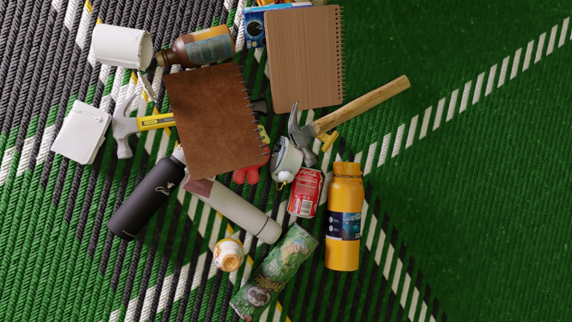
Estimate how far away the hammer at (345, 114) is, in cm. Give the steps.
Opposite edges: (303, 161), (406, 76)
Actual span parallel to the image plane ≈ 29.1 cm
Span in pixels = √((406 − 303)² + (161 − 76)²) = 134 px
Focal length ≈ 410 px
Depth = focal length × actual span / span in pixels = 410 × 29.1 / 134 = 89.0 cm
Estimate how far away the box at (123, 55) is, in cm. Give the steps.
Opposite edges: (91, 47), (155, 93)
Actual span parallel to the image plane ≈ 15.4 cm
Span in pixels = √((155 − 91)² + (93 − 47)²) = 79 px
Depth = focal length × actual span / span in pixels = 410 × 15.4 / 79 = 79.9 cm
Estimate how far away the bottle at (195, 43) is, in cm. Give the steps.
Opposite edges: (156, 59), (233, 39)
Actual span parallel to the image plane ≈ 16.3 cm
Span in pixels = √((233 − 156)² + (59 − 39)²) = 80 px
Depth = focal length × actual span / span in pixels = 410 × 16.3 / 80 = 83.5 cm
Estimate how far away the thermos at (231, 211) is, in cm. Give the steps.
Opposite edges: (192, 193), (281, 233)
Actual span parallel to the image plane ≈ 20.6 cm
Span in pixels = √((281 − 192)² + (233 − 193)²) = 98 px
Depth = focal length × actual span / span in pixels = 410 × 20.6 / 98 = 86.2 cm
